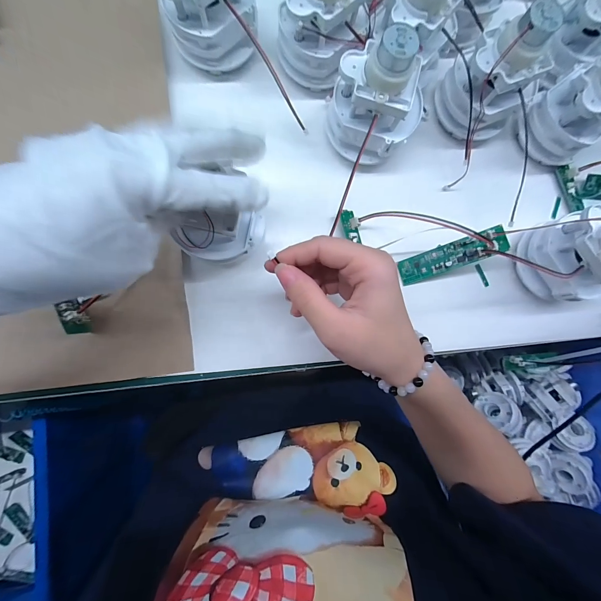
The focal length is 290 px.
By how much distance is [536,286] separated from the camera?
0.819 feet

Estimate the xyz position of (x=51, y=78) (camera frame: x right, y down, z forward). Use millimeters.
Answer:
(-249, -223, 290)

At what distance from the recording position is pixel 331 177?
0.836 ft

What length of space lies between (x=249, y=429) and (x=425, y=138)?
13.89 inches

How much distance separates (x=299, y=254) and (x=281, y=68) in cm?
19.4

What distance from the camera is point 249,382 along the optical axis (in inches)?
13.73

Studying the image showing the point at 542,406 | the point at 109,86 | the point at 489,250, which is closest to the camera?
the point at 489,250

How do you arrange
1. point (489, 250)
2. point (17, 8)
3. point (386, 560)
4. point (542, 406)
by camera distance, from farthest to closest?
1. point (542, 406)
2. point (17, 8)
3. point (489, 250)
4. point (386, 560)

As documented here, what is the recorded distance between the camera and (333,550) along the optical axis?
20.1 cm

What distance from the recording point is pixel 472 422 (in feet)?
0.697

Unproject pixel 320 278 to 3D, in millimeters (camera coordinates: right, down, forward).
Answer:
(14, -16, 202)

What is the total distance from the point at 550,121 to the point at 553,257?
0.118 meters

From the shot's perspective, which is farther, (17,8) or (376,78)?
(17,8)

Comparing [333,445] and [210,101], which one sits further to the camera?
[333,445]

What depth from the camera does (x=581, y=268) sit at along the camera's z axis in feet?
0.709

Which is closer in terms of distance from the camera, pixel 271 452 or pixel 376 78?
pixel 376 78

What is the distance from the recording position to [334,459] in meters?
0.299

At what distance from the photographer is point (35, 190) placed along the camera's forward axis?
108mm

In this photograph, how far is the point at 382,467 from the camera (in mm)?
281

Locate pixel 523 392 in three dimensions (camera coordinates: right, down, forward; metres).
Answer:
(0.420, 0.174, 0.545)

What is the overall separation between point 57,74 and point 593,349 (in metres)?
0.602

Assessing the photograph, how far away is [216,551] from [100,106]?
453 millimetres

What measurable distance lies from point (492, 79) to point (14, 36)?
1.337 feet
